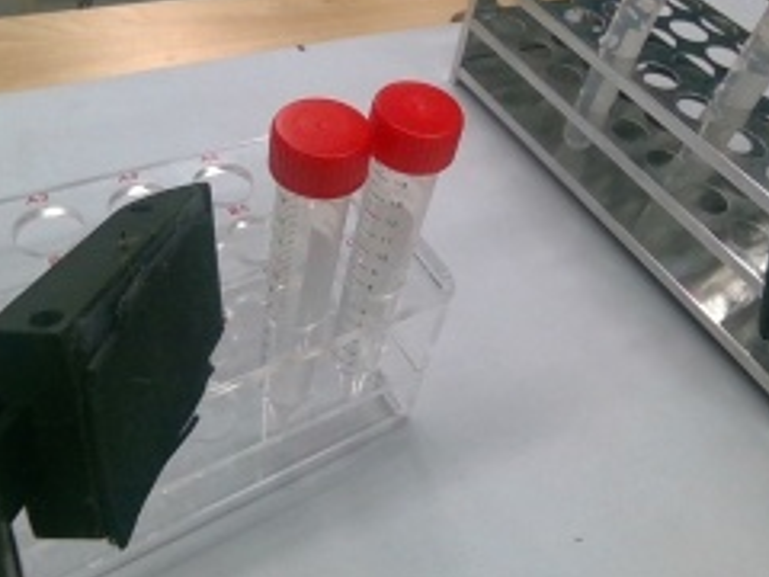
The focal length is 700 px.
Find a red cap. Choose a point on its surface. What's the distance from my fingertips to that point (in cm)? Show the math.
Where the fingertips would meet: at (481, 224), depth: about 11.2 cm
Red cap: at (318, 136), depth: about 13.9 cm
Forward = object depth - fingertip depth = 13.9 - 11.2 = 2.7 cm
Right of the fingertips: about -3.0 cm
Down from the fingertips: about -1.7 cm
Straight-line distance = sqrt(forward^2 + right^2 + down^2) = sqrt(2.7^2 + (-3.0)^2 + (-1.7)^2) = 4.4 cm
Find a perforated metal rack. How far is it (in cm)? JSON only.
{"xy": [696, 225], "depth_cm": 27.3}
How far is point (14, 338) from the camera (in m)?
0.061
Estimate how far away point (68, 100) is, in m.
0.324
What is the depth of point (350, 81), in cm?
37.7
